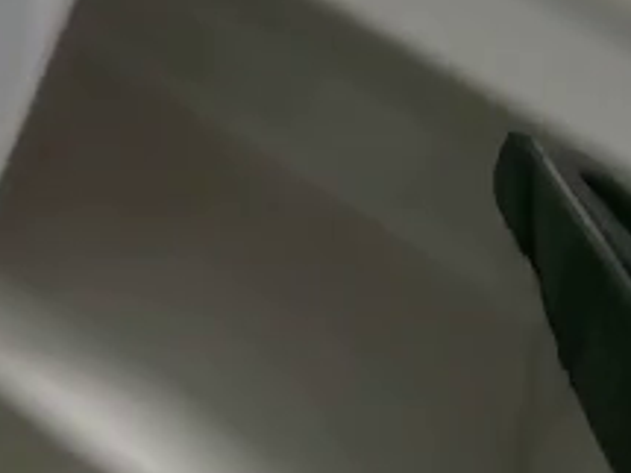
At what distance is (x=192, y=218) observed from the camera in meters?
0.826

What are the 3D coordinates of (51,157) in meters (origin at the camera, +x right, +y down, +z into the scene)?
(-0.219, -0.066, 0.779)

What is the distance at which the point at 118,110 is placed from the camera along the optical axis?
35.48 inches

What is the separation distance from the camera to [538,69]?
1.360 ft

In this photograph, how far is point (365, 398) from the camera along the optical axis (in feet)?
2.506

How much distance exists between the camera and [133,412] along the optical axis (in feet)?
2.000

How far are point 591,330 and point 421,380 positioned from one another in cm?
71.2

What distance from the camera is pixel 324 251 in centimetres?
89.3

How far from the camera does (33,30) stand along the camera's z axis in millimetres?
464

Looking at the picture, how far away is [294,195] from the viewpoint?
94.3 centimetres

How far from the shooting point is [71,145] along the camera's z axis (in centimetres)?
80.9

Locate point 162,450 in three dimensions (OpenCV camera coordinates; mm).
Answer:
(-94, 131, 594)

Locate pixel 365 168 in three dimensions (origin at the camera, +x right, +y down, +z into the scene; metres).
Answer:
(0.043, -0.066, 0.965)

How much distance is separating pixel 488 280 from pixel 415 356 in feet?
0.552

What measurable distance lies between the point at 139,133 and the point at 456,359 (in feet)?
1.109
